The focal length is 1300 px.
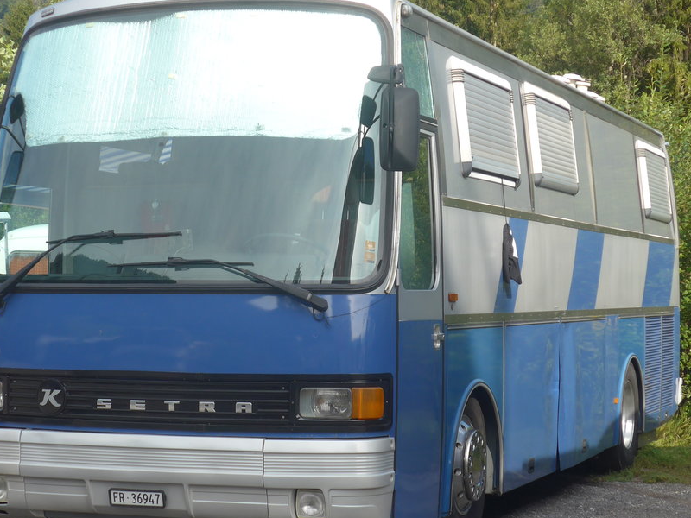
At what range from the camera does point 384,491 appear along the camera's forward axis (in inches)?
256

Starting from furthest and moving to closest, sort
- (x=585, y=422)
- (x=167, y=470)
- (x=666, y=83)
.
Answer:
(x=666, y=83), (x=585, y=422), (x=167, y=470)

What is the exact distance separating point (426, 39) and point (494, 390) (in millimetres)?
2233

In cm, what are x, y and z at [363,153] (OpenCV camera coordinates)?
(9, -54, 662)

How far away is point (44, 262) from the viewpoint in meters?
6.86

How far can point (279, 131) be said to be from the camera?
22.0 ft

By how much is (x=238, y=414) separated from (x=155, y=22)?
2206 mm

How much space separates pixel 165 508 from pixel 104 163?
184 cm

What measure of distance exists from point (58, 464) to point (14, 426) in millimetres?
365

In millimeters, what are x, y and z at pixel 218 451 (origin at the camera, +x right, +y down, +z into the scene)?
(-630, 961, 6454)

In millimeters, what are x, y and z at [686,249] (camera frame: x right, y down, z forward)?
(4081, -118, 15758)

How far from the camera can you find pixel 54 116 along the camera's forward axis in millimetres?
7069

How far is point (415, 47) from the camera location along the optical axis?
23.9 ft

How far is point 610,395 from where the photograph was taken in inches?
443

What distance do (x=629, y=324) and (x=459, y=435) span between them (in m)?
4.70

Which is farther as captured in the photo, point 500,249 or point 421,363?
point 500,249

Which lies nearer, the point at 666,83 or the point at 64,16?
the point at 64,16

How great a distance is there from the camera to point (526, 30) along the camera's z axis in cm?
5900

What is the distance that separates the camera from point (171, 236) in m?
6.65

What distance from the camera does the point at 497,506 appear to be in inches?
400

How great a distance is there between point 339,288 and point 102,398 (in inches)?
54.1

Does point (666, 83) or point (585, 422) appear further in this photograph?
point (666, 83)

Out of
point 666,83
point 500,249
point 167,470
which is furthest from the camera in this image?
point 666,83
